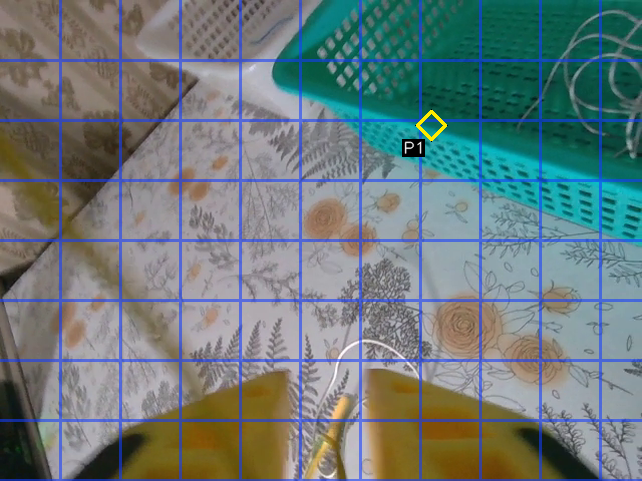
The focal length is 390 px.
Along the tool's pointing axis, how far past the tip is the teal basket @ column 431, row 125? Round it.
Around 13 centimeters to go.

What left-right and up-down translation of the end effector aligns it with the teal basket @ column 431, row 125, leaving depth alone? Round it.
The offset is 5 centimeters right and 4 centimeters up.

